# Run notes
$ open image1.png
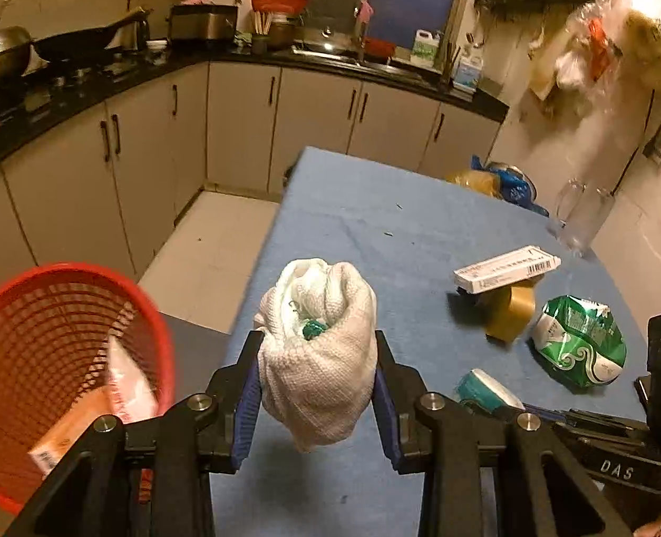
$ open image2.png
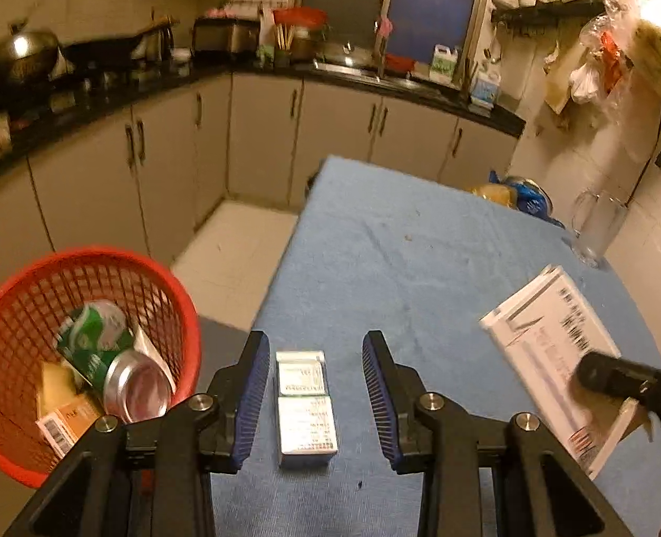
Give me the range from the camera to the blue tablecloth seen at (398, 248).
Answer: Approximately 41.9 centimetres.
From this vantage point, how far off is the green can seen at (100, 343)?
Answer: Approximately 22.2 centimetres.
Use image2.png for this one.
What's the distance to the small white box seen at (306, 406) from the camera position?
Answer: Approximately 19.5 centimetres.
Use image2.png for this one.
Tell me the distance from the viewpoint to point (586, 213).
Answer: Approximately 53.1 centimetres.
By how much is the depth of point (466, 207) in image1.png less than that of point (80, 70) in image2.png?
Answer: 14.3 centimetres.
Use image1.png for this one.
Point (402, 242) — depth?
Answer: Approximately 42.9 centimetres.
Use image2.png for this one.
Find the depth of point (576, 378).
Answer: Approximately 11.9 centimetres.
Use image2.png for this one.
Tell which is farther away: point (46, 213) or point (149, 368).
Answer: Point (46, 213).
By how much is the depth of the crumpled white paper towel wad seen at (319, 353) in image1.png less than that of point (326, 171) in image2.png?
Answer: 47.1 centimetres.
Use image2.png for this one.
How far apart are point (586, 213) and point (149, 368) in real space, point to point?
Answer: Approximately 78.1 centimetres.
